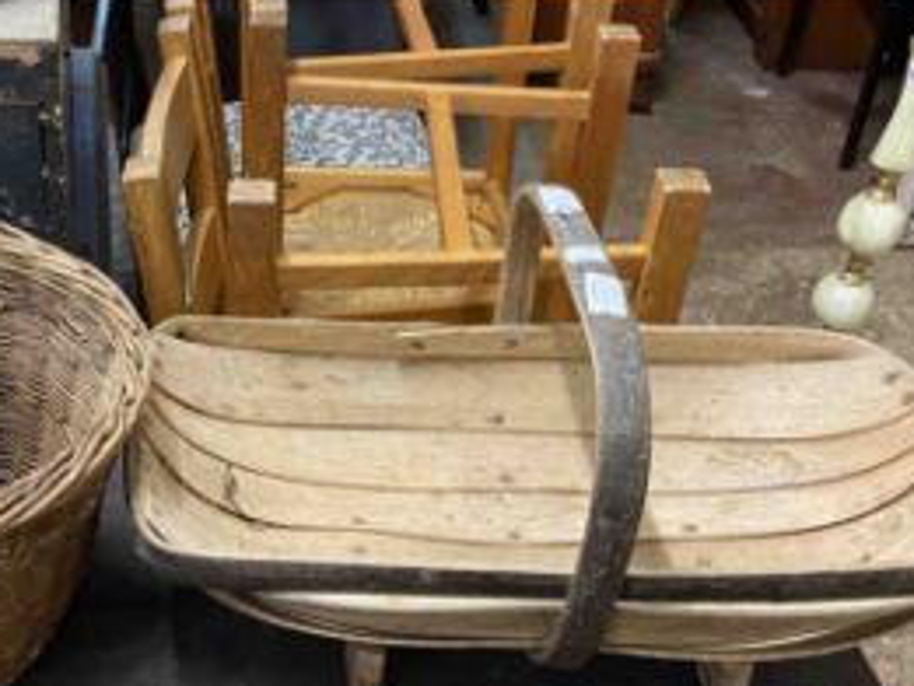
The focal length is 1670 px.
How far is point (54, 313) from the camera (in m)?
1.296
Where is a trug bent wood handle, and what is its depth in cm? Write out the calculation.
Location: (611, 404)
Endpoints: (562, 187), (593, 656)
Size in pixels = sqrt((593 - 562)^2 + (656 - 187)^2) = 470 px
Actual size ≈ 29.2 cm
Distance from the camera = focal length * actual size / size in pixels = 1670 * 29.2 / 470 = 103.8 cm
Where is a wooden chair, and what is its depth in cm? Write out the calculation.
Location: (257, 236)
Endpoints: (124, 173), (691, 264)
Size in pixels = sqrt((691 - 124)^2 + (264 - 173)^2) = 574 px
Actual size ≈ 50.5 cm
Distance from the camera = focal length * actual size / size in pixels = 1670 * 50.5 / 574 = 146.9 cm
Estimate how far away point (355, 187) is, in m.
1.946
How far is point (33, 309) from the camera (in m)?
1.310
